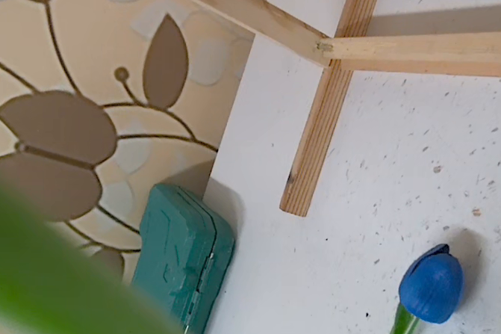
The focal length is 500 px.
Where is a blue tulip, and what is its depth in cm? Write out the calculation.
Location: (433, 280)
Edges: (413, 314), (455, 257)
Size in pixels = √((455 - 413)² + (314 - 257)²) = 71 px
Real size ≈ 3.8 cm
Depth = focal length × real size / size in pixels = 500 × 3.8 / 71 = 26.8 cm
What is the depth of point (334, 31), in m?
0.481
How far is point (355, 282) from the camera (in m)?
0.379
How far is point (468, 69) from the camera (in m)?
0.312
